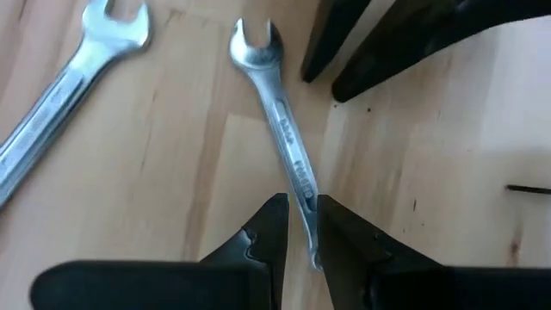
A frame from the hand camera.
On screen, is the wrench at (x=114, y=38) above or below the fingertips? above
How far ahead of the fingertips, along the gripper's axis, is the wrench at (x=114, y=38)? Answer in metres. 0.014 m
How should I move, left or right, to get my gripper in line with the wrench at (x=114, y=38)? left
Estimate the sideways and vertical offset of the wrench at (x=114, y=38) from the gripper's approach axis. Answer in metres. left: 0.071 m, then up: 0.061 m
